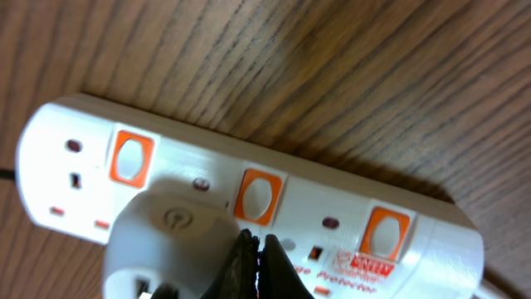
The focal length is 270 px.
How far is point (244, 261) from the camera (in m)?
0.07
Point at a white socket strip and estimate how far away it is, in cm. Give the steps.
Pixel: (380, 242)
Edge pixels: (18, 146), (478, 283)
Apparent size = sqrt((478 - 18)^2 + (283 - 146)^2) = 480 px
Real size ≈ 20.0 cm
Depth = focal length * real size / apparent size = 270 * 20.0 / 480 = 11.2 cm
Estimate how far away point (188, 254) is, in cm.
8.4
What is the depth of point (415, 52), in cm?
9.9
